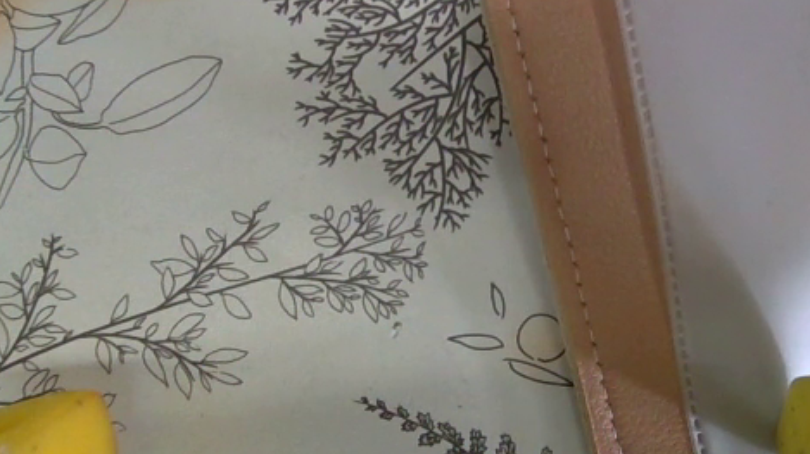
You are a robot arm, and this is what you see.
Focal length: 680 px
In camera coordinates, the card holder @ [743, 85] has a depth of 4 inches.
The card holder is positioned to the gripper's right.
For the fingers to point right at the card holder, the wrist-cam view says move up.
